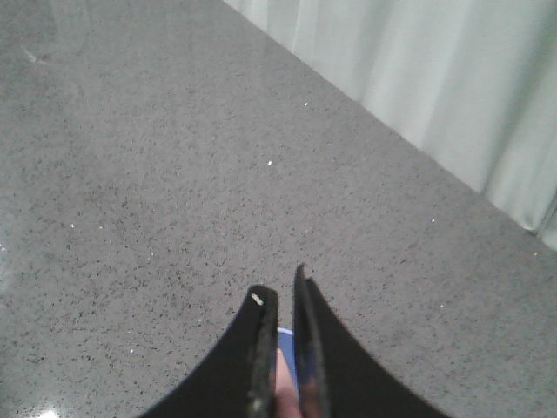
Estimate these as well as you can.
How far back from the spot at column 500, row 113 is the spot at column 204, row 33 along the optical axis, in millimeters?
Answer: 309 millimeters.
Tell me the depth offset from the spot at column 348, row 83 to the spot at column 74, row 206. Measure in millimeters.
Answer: -215 millimeters.
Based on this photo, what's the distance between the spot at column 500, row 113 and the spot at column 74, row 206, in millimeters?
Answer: 541 millimeters.
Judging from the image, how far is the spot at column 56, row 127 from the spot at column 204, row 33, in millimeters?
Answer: 368 millimeters.
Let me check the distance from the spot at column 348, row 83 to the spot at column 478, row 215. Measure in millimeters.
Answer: 306 millimeters.
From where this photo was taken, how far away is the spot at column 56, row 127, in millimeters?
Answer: 616 millimeters.
